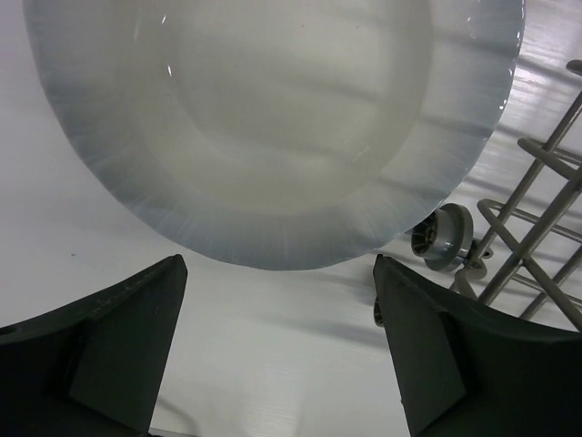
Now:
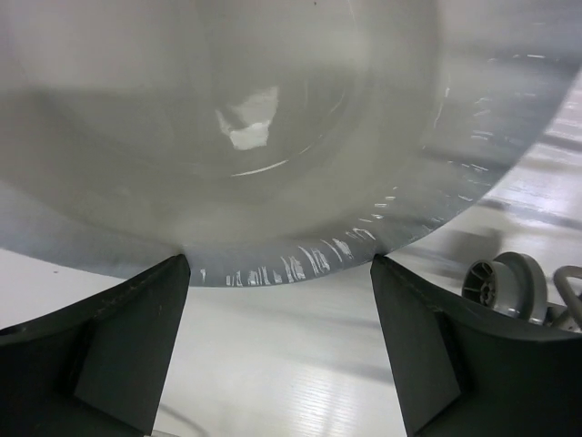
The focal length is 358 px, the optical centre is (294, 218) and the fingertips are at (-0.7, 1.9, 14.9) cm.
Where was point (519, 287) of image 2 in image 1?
[454, 226]
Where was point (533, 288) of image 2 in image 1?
[464, 226]
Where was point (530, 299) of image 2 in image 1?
[461, 234]
